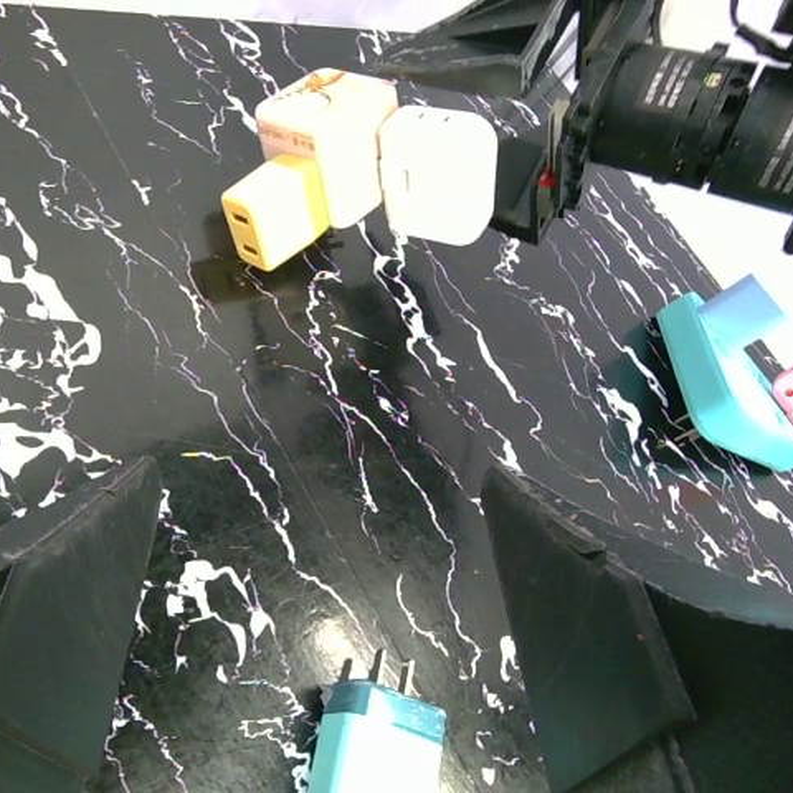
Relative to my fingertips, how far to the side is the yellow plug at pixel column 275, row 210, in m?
left: 0.026 metres
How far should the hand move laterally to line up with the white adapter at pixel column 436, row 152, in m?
right: 0.052 metres
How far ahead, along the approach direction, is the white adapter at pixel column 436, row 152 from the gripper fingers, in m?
approx. 0.211 metres
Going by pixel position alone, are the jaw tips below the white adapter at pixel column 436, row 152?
yes
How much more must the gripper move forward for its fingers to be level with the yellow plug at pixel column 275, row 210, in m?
approx. 0.183 metres
